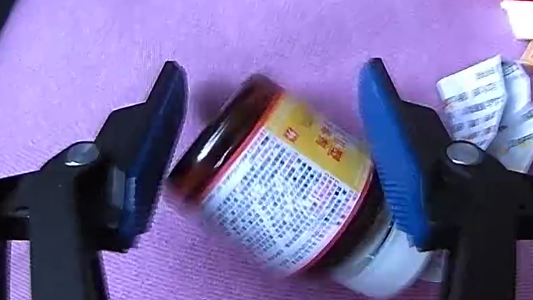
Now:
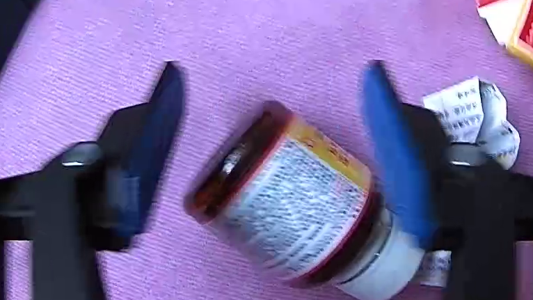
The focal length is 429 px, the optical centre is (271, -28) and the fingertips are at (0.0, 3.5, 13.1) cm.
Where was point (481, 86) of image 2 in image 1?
[503, 65]
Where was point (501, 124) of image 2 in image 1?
[525, 106]
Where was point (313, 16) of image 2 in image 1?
out of view
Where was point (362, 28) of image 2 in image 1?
[371, 4]
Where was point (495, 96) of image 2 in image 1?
[519, 75]
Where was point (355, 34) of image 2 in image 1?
[363, 11]
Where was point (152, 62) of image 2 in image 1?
[143, 44]
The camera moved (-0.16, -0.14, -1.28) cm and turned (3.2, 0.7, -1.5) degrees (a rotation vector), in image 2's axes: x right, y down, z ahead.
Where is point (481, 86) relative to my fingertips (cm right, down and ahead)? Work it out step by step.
Same point in image 1: (503, 65)
Lens distortion: too large to triangulate
Depth ≈ 13.5 cm
Right of the camera ≈ 7.4 cm
Down from the camera ≈ 4.1 cm
From the fingertips = (right, down, depth) - fingertips = (7.4, 4.1, 13.5) - (0.0, 3.5, 13.1) = (7.4, 0.6, 0.4) cm
Between the fingers? no
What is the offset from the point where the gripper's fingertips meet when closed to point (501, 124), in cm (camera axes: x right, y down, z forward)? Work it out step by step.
Same point in image 1: (525, 106)
Lens distortion: too large to triangulate
Depth ≈ 12.9 cm
Right of the camera ≈ 8.1 cm
Down from the camera ≈ 5.4 cm
From the fingertips = (right, down, depth) - fingertips = (8.1, 5.4, 12.9) - (0.0, 3.5, 13.1) = (8.1, 1.9, -0.2) cm
Between the fingers? no
